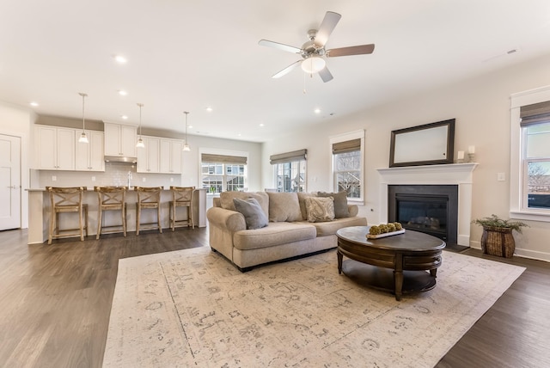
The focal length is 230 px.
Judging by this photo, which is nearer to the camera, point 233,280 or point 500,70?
point 233,280

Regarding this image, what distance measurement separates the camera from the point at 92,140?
5.93 m

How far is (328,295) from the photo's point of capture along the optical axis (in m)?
2.12

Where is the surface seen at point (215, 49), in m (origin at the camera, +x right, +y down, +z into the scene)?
(-0.74, -1.66, 2.89)

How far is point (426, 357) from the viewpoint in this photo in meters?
1.38

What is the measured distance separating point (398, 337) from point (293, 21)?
288 cm

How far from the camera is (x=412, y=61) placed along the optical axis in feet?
10.4

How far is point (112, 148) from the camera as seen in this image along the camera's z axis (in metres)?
6.07

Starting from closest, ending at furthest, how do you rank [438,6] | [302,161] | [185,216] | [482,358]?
[482,358]
[438,6]
[185,216]
[302,161]

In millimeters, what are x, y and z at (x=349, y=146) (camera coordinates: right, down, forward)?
(1762, -886, 5547)

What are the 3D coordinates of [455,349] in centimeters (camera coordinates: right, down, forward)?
(112, 103, 146)

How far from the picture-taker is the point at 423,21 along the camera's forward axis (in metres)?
2.38

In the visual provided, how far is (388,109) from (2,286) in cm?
615

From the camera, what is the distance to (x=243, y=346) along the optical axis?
1.47 metres

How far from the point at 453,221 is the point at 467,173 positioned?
31.8 inches

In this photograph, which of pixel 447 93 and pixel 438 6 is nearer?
pixel 438 6

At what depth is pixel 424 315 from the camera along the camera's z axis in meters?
1.82

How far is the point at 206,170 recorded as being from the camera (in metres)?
8.03

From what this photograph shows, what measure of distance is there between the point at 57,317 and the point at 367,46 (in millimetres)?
3494

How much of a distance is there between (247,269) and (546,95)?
444 cm

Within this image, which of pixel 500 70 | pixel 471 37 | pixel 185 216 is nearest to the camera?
pixel 471 37

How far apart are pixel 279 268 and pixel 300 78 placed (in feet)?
9.32
